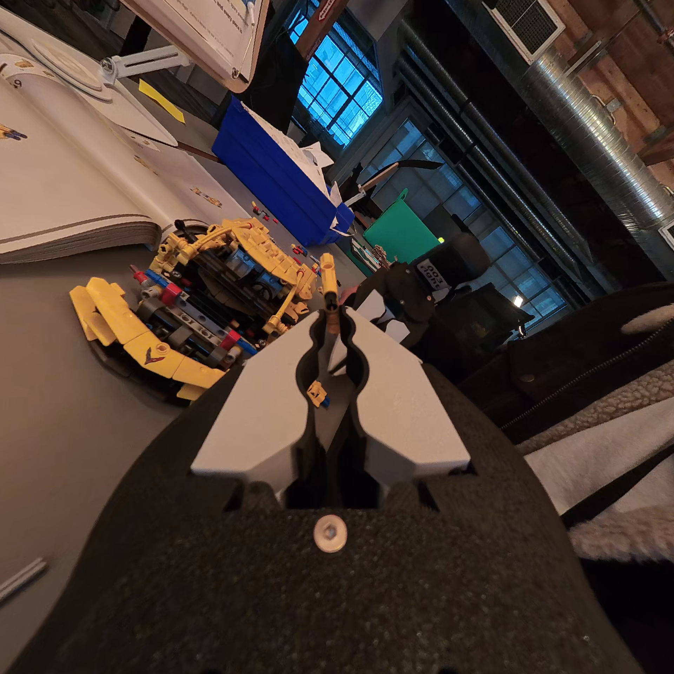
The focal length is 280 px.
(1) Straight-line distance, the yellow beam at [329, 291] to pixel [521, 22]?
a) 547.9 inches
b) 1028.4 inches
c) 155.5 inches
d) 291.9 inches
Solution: c
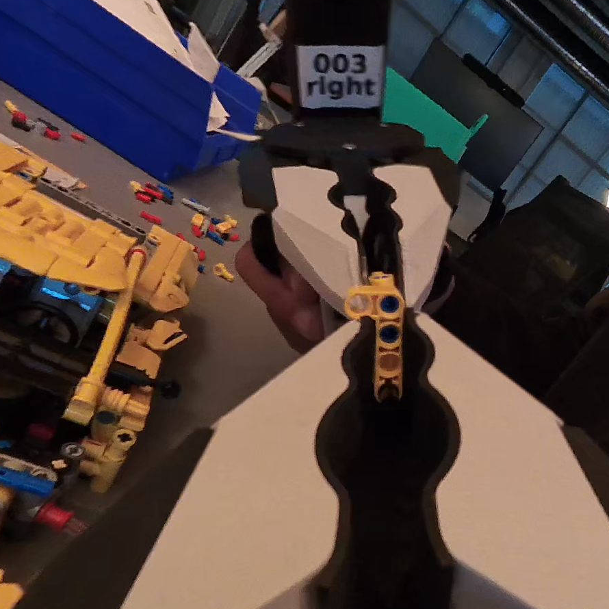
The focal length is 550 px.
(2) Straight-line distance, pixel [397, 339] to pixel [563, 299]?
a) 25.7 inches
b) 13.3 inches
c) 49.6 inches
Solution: c
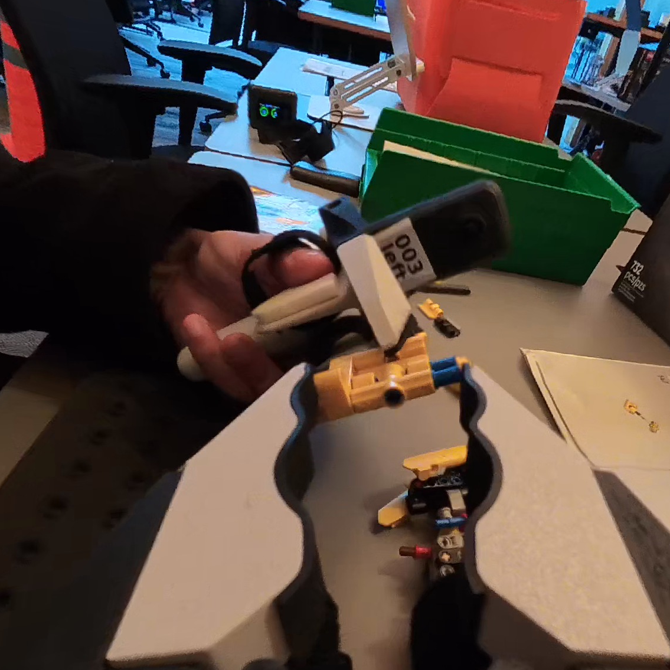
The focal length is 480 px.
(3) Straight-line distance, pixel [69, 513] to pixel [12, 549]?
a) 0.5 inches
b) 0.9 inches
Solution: b
